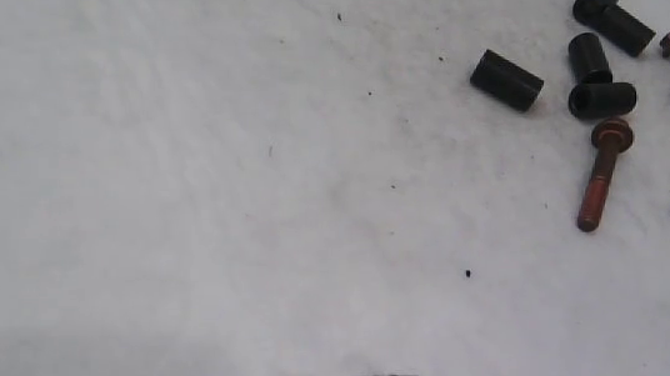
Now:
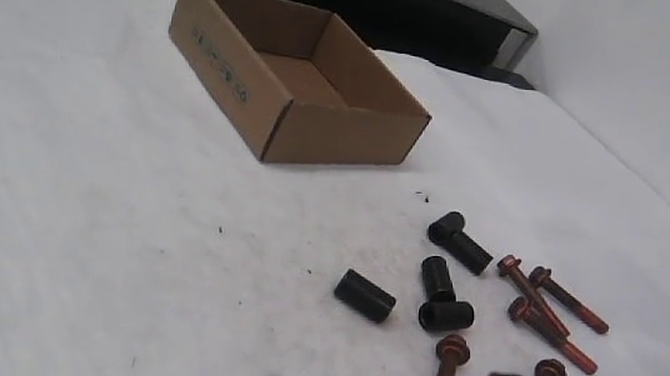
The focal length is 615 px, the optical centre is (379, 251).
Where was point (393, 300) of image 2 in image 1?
[540, 83]
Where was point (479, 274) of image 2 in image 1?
[637, 55]
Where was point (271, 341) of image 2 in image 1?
[407, 132]
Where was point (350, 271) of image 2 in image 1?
[489, 53]
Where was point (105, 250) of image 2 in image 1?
[223, 42]
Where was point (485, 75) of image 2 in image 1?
out of view
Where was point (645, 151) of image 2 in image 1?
out of view
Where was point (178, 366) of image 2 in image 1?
[313, 157]
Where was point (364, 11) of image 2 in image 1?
out of view
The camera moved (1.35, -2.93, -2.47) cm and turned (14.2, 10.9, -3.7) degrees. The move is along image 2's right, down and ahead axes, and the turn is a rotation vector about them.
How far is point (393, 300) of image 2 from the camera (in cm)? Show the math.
Match in image 1: (540, 83)
Lens distortion: small
Without the rotation = (540, 83) rotated by (-14.2, -10.9, 3.7) degrees = (421, 249)
Shift in y = 249 - 300 = -51 px
Pixels from centre = 249 - 251 = -2 px
Depth = (focal length * move down - pixels from centre * move ahead) / shift = (615 * (-2.93) - (-2) * (-2.47)) / (-51) = (-1801.95 - 4.94) / (-51) = -1806.89 / (-51) = 35.4 cm
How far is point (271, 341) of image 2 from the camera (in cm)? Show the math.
Match in image 1: (407, 132)
Lens distortion: small
Without the rotation = (407, 132) rotated by (-14.2, -10.9, 3.7) degrees = (292, 284)
Shift in y = 284 - 341 = -57 px
Pixels from centre = 284 - 251 = 33 px
Depth = (focal length * move down - pixels from centre * move ahead) / shift = (615 * (-2.93) - 33 * (-2.47)) / (-57) = (-1801.95 - (-81.51)) / (-57) = -1720.44 / (-57) = 30.2 cm
